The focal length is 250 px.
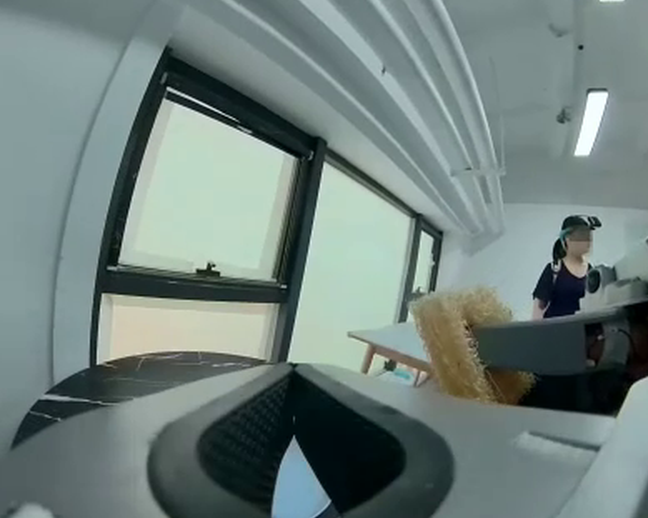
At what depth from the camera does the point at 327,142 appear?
1379 millimetres

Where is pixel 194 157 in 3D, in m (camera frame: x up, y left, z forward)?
(0.426, 0.537, 0.917)

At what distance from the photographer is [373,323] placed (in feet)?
7.155

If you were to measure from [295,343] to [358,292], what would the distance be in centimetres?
68.3

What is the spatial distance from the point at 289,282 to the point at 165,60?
114.5 centimetres

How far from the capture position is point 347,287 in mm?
1794

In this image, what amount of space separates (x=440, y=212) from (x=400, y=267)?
681 mm

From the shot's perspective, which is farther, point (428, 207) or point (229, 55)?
point (428, 207)

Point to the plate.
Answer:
(292, 482)

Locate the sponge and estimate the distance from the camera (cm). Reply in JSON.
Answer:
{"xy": [468, 342], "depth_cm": 13.9}

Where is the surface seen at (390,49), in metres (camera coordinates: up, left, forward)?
(0.854, -0.299, 0.843)

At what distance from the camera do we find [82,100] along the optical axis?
14.42 inches

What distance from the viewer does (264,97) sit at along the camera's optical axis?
3.239 feet

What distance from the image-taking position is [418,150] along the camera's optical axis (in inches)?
66.39

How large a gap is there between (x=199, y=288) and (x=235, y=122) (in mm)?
743

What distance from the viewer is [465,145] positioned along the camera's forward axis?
1559 millimetres

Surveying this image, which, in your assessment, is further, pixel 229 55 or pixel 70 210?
pixel 229 55

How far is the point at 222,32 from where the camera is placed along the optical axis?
0.604 m

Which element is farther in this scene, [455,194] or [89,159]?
[455,194]
